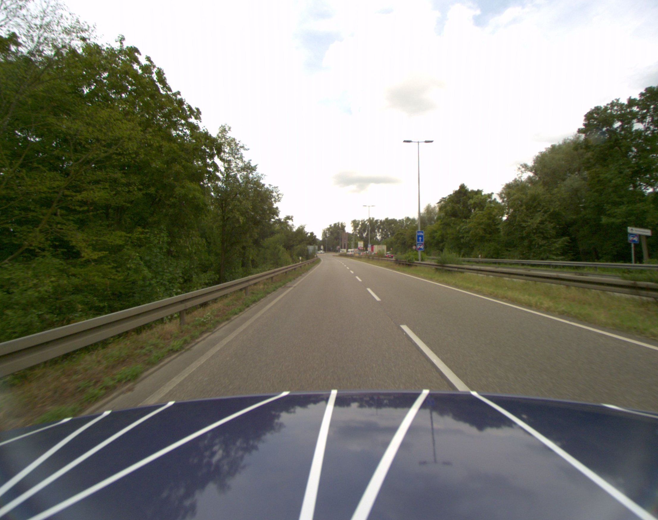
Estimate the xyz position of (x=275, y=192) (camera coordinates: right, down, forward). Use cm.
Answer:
(-360, -454, 1833)

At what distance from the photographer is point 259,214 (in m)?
17.5

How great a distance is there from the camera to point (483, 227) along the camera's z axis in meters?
41.0

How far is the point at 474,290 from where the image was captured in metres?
9.79

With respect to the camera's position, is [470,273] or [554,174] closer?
[470,273]

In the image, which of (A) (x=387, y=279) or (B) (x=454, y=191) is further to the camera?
(B) (x=454, y=191)

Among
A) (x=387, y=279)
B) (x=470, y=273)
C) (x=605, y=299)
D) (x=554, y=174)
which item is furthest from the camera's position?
(x=554, y=174)

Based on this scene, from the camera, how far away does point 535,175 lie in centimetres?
3672

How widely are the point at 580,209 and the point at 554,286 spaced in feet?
120

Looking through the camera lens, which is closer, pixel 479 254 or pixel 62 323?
pixel 62 323

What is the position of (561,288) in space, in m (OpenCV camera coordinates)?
(6.41, 0.78, 7.35)

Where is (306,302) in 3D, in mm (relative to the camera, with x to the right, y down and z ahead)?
(-763, 1449, 9369)

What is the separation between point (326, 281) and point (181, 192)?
27.6 ft

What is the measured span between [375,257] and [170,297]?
33809 mm

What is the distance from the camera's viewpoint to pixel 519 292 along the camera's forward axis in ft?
28.8

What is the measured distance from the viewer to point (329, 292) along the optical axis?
37.4ft

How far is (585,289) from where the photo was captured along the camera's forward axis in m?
6.58

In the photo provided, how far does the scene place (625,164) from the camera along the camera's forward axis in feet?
72.4

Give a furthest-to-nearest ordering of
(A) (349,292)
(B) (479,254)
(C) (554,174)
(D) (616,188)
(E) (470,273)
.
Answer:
(B) (479,254), (C) (554,174), (D) (616,188), (E) (470,273), (A) (349,292)

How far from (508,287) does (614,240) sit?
102 ft

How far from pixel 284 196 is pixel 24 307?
14297mm

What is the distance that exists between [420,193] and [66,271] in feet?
66.3

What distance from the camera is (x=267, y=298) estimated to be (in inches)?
397
